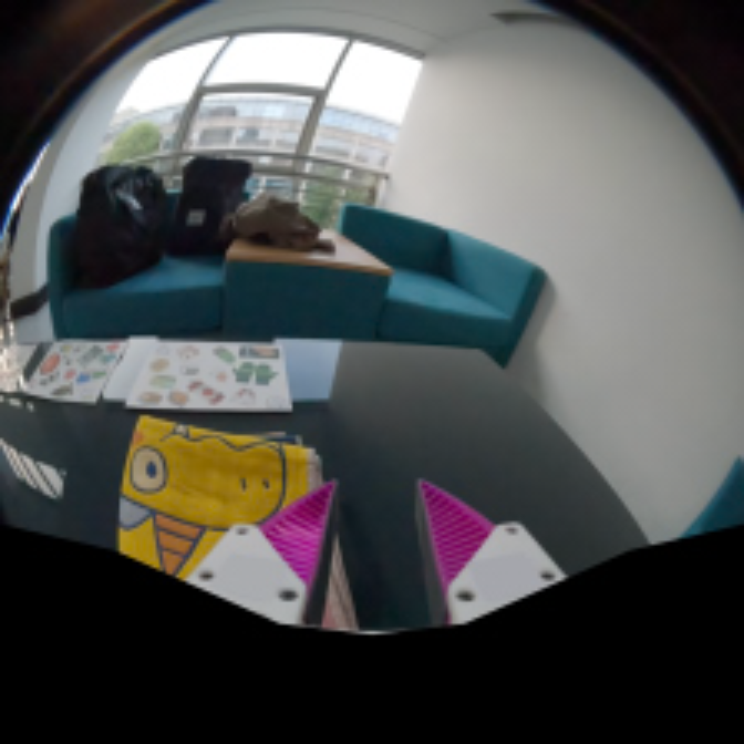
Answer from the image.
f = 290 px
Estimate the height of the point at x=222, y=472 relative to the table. 2.5 centimeters
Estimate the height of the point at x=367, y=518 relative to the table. 0.0 centimeters
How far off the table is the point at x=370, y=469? 0.0 centimeters
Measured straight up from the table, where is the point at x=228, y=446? 3.3 centimeters
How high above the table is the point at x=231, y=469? 2.5 centimeters
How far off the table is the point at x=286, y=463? 2.3 centimeters
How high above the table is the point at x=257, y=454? 2.8 centimeters
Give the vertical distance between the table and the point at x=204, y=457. 3.1 centimeters
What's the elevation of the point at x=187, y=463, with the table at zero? 3.0 centimeters
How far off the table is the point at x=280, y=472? 2.1 centimeters
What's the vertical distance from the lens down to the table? 23.1 centimeters
